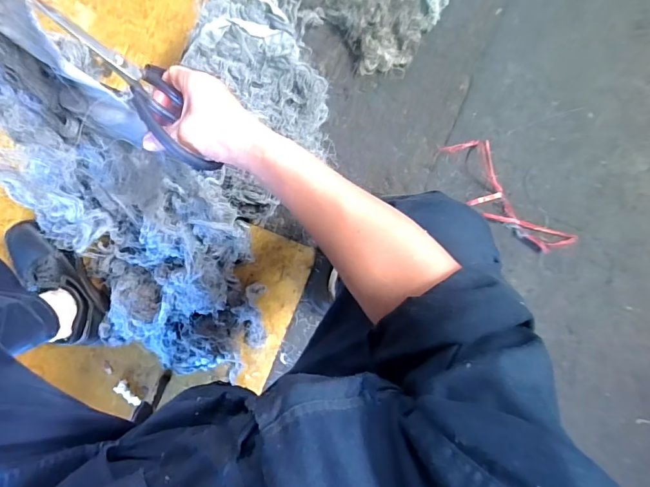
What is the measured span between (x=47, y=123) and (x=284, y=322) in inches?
22.15

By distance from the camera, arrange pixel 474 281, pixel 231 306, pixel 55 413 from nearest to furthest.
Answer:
pixel 474 281
pixel 55 413
pixel 231 306

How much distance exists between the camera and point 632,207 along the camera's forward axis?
0.94 metres

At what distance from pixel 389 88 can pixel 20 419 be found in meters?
0.82

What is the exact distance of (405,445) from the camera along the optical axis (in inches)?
9.01

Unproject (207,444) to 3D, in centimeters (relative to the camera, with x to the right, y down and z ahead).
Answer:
(-7.6, 13.1, 26.2)

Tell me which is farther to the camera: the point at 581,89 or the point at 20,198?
the point at 581,89

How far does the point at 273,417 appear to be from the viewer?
0.24 m

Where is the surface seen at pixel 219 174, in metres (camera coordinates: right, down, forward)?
(-0.179, -0.116, 0.684)

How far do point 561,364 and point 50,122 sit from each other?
96.5 cm

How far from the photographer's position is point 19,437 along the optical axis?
0.39m

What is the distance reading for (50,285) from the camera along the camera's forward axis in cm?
68.7

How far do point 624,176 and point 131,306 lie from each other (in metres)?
1.10

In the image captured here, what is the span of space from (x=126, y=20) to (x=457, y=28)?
696mm

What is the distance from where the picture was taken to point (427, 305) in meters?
0.28

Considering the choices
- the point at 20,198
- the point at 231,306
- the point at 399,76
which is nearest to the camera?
the point at 20,198

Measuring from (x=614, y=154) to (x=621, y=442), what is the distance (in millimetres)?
625

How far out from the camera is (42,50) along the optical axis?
0.27 metres

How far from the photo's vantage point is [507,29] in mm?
902

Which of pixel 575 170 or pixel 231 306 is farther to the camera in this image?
pixel 575 170

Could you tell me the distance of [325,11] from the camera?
33.11 inches

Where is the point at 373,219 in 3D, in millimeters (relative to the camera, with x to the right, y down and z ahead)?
(38, -18, 317)

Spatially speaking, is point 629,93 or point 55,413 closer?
point 55,413
